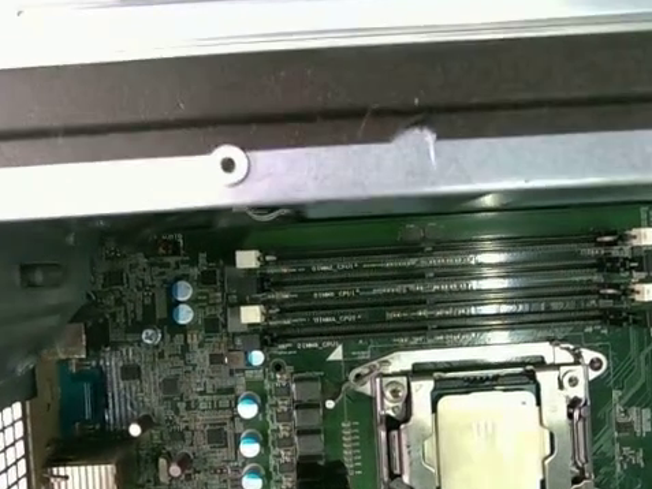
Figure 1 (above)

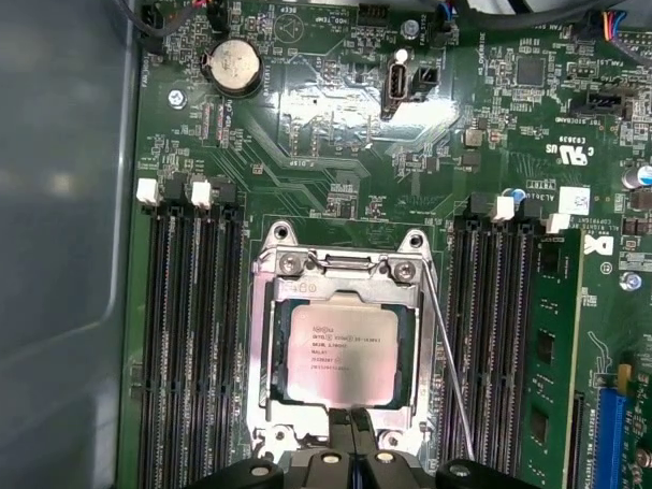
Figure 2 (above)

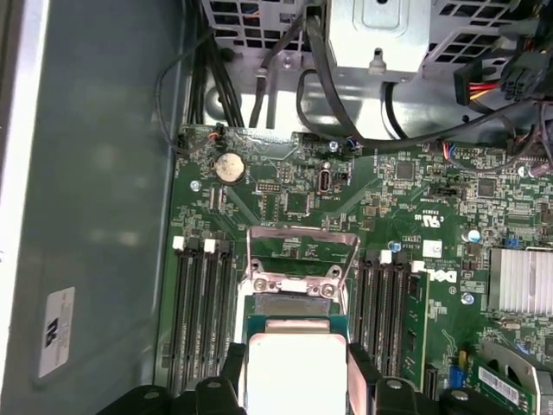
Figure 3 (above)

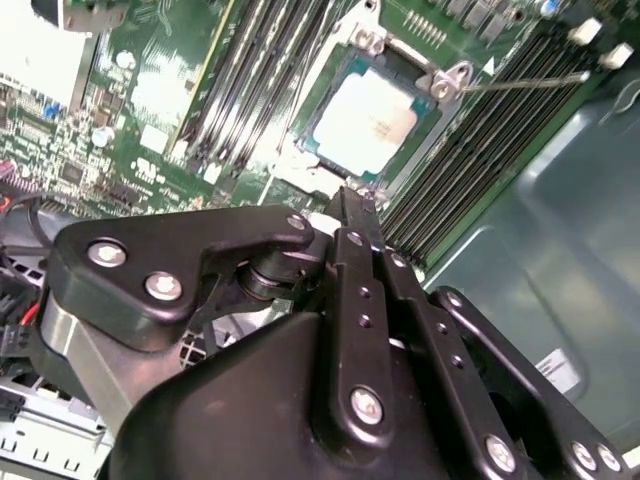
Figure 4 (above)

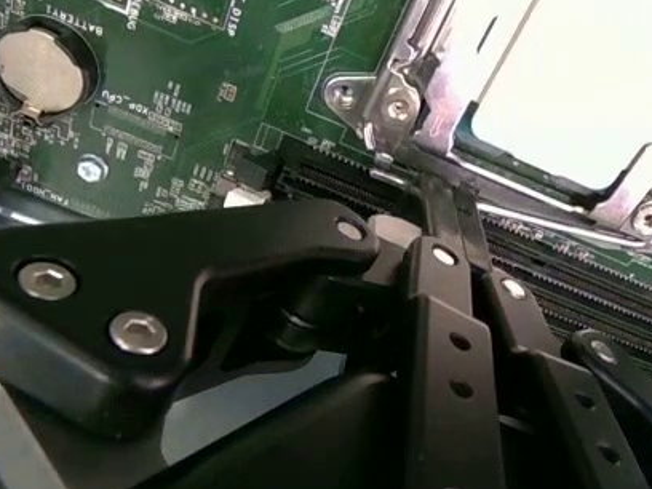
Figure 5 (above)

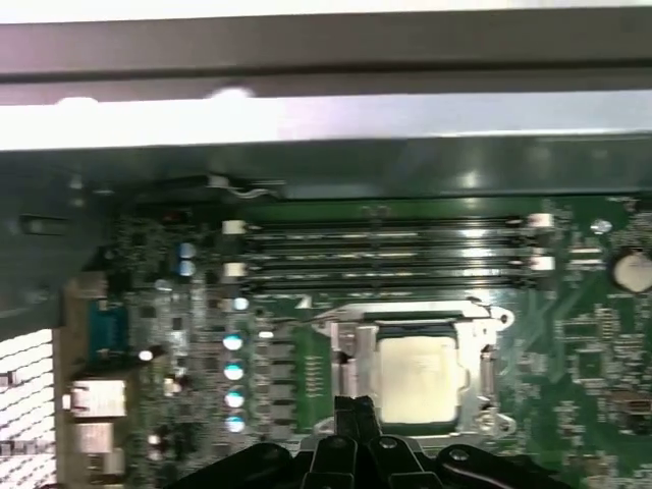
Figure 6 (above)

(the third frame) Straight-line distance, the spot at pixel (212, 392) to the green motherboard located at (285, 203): 15.7 centimeters.
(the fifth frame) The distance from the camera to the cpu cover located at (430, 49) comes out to 13.6 centimeters.
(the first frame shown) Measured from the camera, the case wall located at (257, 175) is 6.5 centimeters away.
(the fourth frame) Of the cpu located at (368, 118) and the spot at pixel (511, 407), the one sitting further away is the cpu located at (368, 118).
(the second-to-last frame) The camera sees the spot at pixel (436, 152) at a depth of 14.9 centimeters.
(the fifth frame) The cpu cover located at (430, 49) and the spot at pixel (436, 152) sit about 2.5 centimeters from each other.
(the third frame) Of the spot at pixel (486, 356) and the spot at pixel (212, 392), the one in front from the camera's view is the spot at pixel (212, 392).
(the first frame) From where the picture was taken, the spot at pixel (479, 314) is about 21.7 centimeters away.
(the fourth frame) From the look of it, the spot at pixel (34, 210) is 24.2 centimeters from the camera.
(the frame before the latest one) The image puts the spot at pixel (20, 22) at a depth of 14.7 centimeters.
